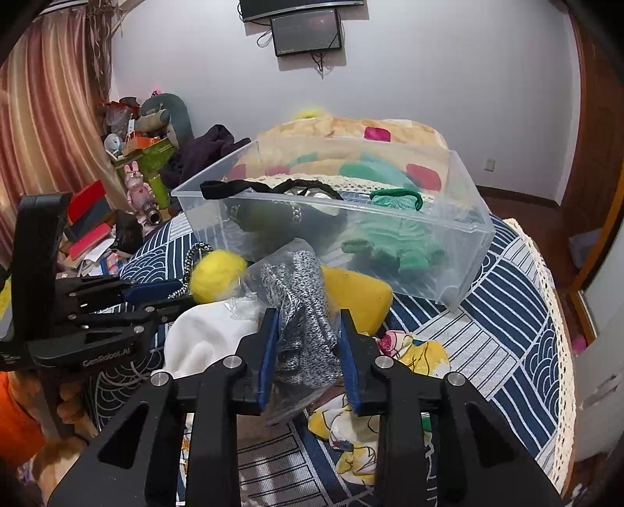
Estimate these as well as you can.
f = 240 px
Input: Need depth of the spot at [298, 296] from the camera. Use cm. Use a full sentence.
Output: The depth of the spot at [298, 296] is 11 centimetres.
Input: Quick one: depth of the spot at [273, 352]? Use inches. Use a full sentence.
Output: From the viewpoint of this photo, the spot at [273, 352] is 4 inches away.
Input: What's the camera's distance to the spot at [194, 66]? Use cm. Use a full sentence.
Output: The camera is separated from the spot at [194, 66] by 113 centimetres.
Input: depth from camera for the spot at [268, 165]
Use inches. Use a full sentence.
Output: From the lens, the spot at [268, 165] is about 13 inches away.
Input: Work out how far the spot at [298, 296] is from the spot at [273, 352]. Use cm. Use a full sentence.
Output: Going straight from the spot at [298, 296] to the spot at [273, 352] covers 3 centimetres.
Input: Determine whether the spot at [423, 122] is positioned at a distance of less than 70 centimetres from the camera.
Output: No
